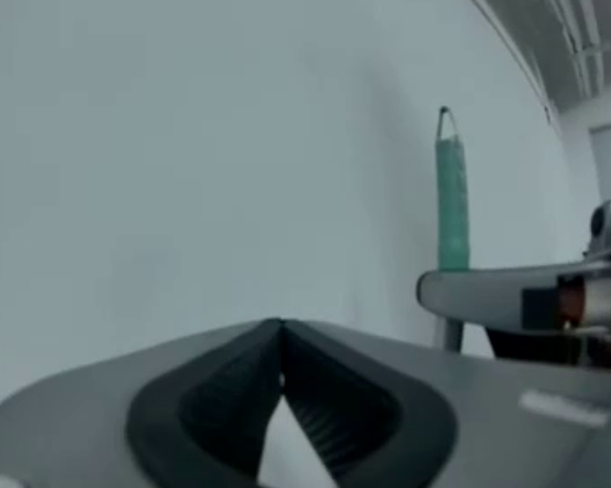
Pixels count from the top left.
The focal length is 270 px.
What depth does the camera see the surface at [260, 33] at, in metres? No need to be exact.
I'd say 0.25 m.
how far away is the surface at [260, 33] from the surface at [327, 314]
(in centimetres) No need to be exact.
About 33 cm, straight-line.
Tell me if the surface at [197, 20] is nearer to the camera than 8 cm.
No
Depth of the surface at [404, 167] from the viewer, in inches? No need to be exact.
15 in from the camera.
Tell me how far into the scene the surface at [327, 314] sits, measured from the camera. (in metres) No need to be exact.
The camera is 0.31 m from the surface at [327, 314].
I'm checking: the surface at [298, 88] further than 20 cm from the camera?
Yes
